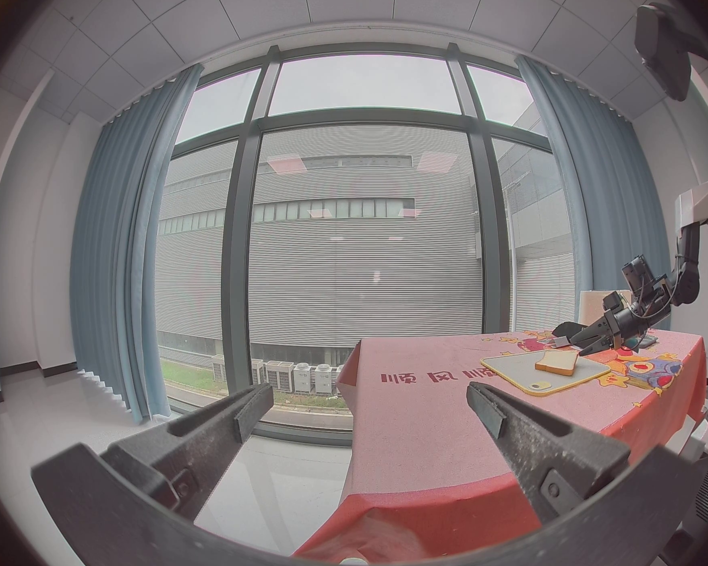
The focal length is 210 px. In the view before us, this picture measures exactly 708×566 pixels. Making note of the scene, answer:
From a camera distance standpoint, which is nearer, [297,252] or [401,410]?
[401,410]

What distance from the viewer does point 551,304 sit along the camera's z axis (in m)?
1.03

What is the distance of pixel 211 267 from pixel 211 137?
3.048 feet

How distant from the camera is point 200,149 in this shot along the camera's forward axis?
117.4cm

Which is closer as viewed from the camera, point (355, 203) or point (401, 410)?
point (401, 410)

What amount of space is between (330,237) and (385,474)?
1126 mm

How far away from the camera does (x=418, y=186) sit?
1.15 m

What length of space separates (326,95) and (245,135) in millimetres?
650

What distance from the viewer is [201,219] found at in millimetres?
1177

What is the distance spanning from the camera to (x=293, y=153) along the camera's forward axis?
1200 millimetres

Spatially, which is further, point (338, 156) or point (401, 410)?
point (338, 156)

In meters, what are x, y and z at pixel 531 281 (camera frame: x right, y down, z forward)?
(1.098, -0.011, 1.050)

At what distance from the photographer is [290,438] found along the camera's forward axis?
1063mm

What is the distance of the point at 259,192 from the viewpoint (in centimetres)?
121.6

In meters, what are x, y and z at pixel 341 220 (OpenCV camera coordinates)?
(-0.073, -0.355, 1.174)

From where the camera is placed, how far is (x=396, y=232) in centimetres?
115.3

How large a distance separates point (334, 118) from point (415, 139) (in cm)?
52.9

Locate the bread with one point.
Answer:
[557,362]
